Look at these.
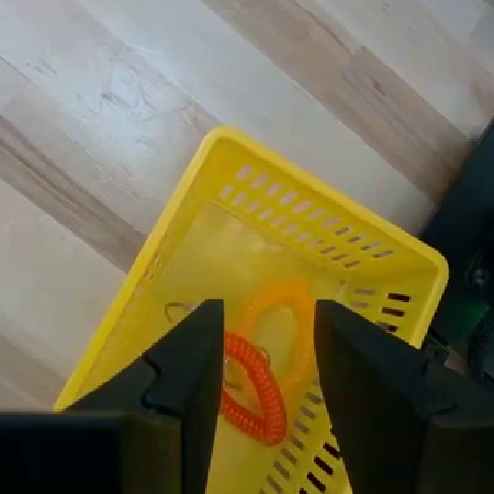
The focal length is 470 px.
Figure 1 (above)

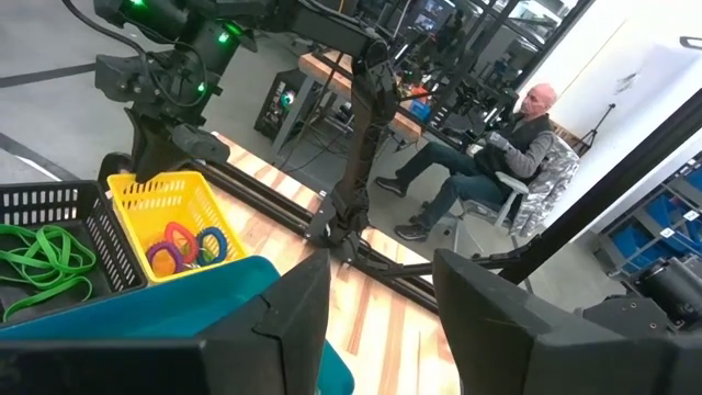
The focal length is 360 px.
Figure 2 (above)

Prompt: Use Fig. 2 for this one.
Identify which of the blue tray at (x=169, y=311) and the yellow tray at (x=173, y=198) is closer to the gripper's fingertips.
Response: the blue tray

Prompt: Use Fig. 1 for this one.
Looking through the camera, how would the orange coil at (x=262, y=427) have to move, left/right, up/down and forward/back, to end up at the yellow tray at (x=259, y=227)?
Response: left: 0.0 centimetres, up: 9.3 centimetres, forward: 1.5 centimetres

